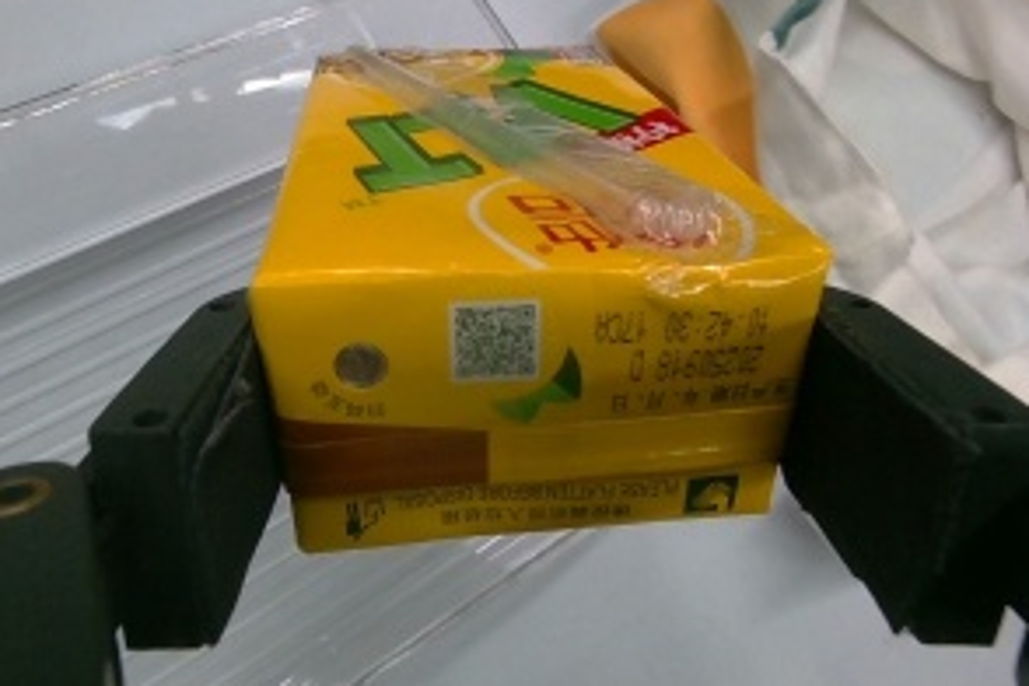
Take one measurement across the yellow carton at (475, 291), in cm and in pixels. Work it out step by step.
Real size ≈ 6.2 cm
Edge pixels: (253, 312), (828, 259)
Size in pixels = sqrt((828 - 253)^2 + (312 - 259)^2) = 577 px
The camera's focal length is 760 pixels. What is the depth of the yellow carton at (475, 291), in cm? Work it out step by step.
Depth = focal length * real size / size in pixels = 760 * 6.2 / 577 = 8.2 cm
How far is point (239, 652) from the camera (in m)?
0.22
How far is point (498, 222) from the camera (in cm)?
8.8
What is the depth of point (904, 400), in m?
0.07
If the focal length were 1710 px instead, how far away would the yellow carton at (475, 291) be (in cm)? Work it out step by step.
Depth = focal length * real size / size in pixels = 1710 * 6.2 / 577 = 18.4 cm
